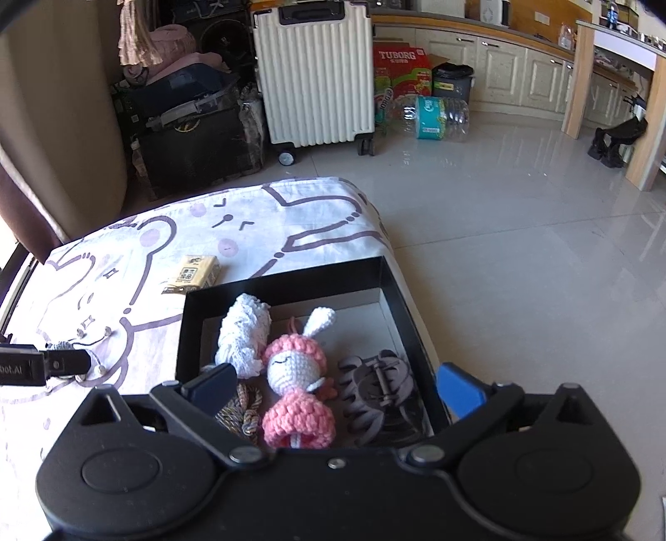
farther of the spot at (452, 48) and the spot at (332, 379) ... spot at (452, 48)
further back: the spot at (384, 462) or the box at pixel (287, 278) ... box at pixel (287, 278)
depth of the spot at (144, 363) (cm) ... 29.7
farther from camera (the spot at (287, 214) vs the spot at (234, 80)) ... spot at (234, 80)
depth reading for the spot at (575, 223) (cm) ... 70.5
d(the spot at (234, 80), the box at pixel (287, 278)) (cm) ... 93.3
